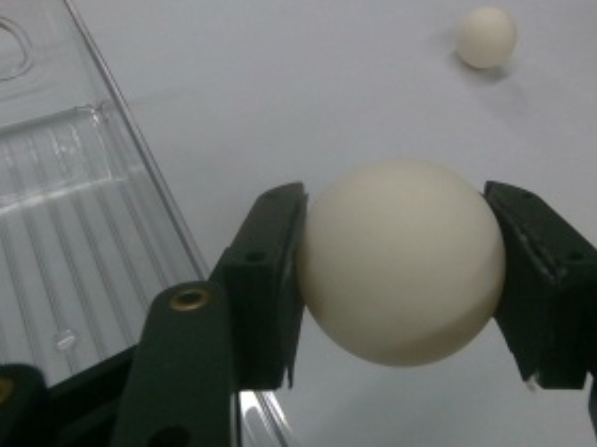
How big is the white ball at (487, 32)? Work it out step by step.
True size ≈ 3.7 cm
Endpoints: (487, 7), (487, 67)
Size in pixels = 67 - 7 = 60 px
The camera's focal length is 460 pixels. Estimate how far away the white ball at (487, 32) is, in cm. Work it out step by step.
Depth = focal length × true size / size in pixels = 460 × 3.7 / 60 = 28.4 cm
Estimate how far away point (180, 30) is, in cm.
29.4
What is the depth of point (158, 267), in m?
0.200
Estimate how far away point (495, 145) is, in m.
0.276
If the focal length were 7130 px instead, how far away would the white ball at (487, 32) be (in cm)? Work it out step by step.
Depth = focal length × true size / size in pixels = 7130 × 3.7 / 60 = 439.7 cm
